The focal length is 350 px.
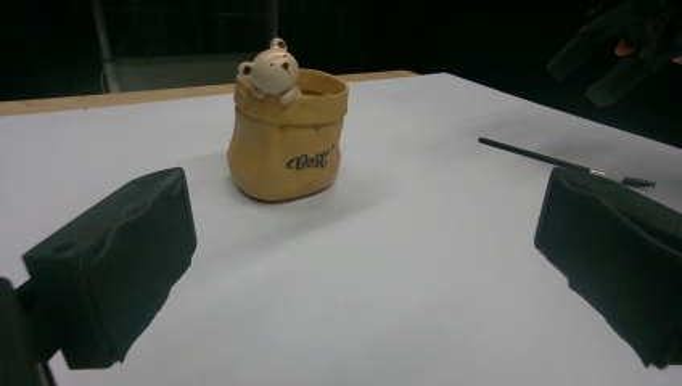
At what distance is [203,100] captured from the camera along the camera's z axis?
40.6cm

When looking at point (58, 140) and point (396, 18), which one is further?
point (396, 18)

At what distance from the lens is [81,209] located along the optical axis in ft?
0.71

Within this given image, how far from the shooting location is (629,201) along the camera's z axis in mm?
68

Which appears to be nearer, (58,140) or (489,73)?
(58,140)

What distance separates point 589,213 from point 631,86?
31.8 centimetres

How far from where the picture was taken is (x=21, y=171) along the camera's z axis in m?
0.24

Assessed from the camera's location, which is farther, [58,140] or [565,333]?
[58,140]

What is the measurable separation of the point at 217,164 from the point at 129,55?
165.5 centimetres

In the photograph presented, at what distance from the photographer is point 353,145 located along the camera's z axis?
0.35 meters

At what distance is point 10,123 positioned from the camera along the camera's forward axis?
0.988ft

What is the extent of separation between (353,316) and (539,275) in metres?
0.13

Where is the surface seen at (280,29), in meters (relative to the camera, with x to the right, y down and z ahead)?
(-0.396, -1.072, 2.281)

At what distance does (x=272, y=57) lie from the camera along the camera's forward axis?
19.6 centimetres

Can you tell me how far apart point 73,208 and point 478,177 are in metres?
0.32

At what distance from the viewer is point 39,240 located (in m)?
0.19

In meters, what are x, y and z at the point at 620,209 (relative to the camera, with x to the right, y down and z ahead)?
(0.053, 0.003, 0.066)

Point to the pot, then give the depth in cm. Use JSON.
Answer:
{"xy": [287, 137], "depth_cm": 22.2}
